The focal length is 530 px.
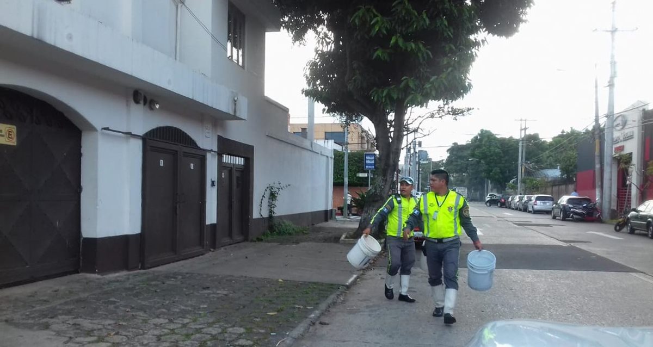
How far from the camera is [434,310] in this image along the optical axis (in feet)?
22.2

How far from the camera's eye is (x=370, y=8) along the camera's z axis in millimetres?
12047

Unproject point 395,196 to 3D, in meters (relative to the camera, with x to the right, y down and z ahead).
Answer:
(1.00, 0.32, 7.64)

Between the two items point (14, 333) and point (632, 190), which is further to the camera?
point (632, 190)

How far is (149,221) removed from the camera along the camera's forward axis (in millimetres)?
9648

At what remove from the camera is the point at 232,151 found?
529 inches

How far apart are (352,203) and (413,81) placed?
8772 millimetres

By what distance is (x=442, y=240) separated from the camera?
6207mm

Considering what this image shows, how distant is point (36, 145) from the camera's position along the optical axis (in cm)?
764

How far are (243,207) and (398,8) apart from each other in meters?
6.64

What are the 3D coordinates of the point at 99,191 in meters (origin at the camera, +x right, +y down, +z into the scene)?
(-3.60, 0.28, 8.45)

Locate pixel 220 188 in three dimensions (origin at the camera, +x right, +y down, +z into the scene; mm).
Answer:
(-2586, 364, 12930)

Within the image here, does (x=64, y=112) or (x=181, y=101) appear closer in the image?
(x=64, y=112)

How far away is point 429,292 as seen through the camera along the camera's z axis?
8250mm

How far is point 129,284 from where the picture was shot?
26.4ft

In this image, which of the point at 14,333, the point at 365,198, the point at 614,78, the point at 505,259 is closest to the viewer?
the point at 14,333

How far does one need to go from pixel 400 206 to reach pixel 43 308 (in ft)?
15.4

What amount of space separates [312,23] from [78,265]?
29.3ft

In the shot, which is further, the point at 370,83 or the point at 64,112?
the point at 370,83

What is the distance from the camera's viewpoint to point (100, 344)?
510cm

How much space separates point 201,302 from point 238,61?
847 cm

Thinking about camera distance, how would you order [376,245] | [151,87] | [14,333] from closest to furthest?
1. [14,333]
2. [376,245]
3. [151,87]

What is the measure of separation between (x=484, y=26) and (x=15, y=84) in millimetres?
12007
